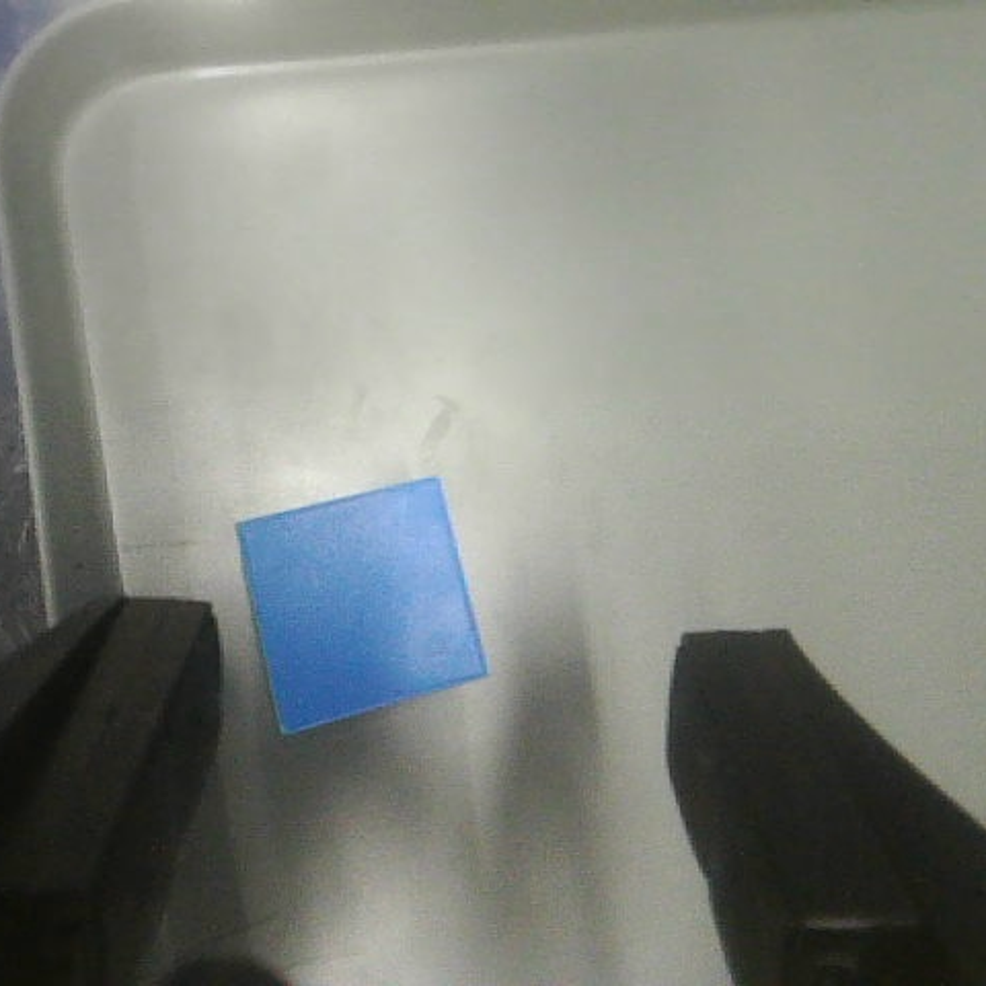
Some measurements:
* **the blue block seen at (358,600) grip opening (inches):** 1.4
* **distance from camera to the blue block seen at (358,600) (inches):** 6.5
